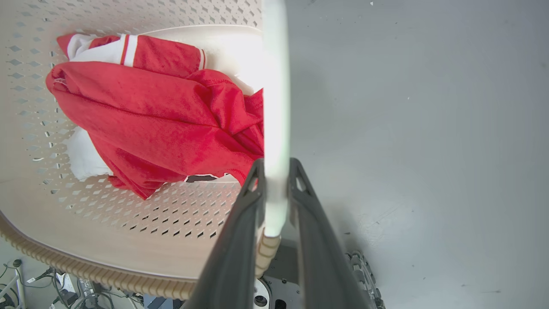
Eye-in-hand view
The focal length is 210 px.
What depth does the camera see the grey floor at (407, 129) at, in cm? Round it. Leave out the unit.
42
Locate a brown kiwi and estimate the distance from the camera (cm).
Not in the image.
